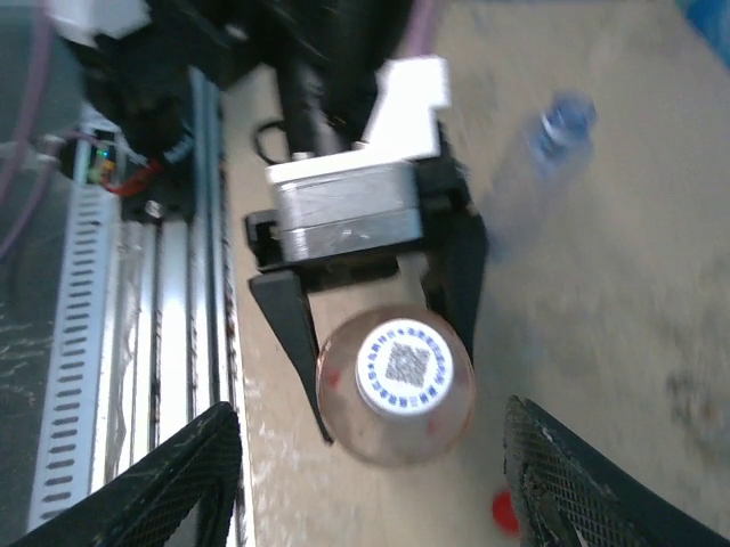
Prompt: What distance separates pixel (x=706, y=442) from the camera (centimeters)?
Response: about 38.7 cm

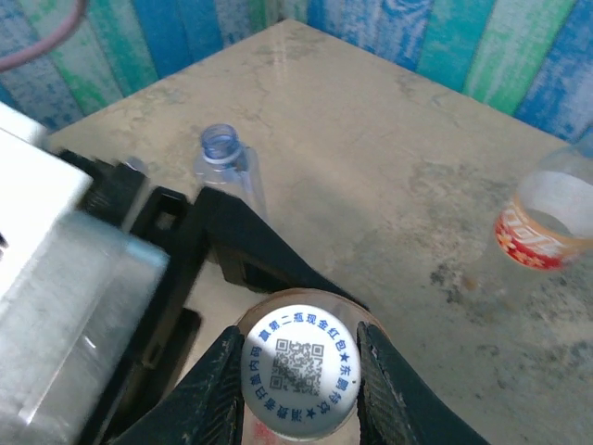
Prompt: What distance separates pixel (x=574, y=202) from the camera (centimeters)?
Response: about 23.1 cm

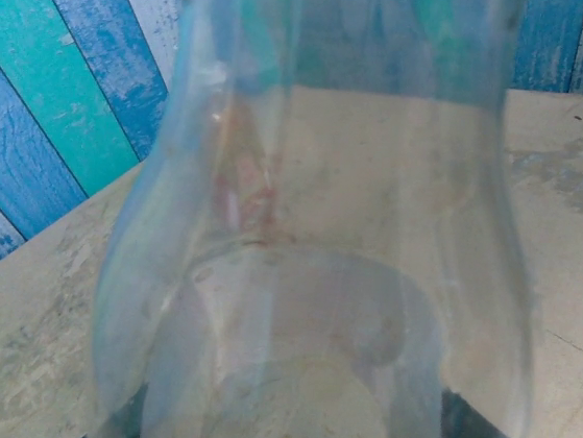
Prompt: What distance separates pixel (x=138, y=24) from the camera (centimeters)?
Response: about 57.3 cm

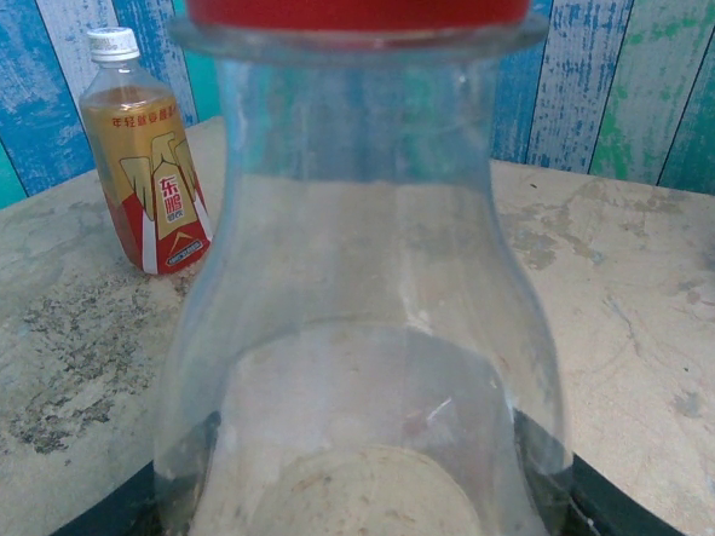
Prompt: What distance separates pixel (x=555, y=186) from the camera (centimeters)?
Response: about 52.8 cm

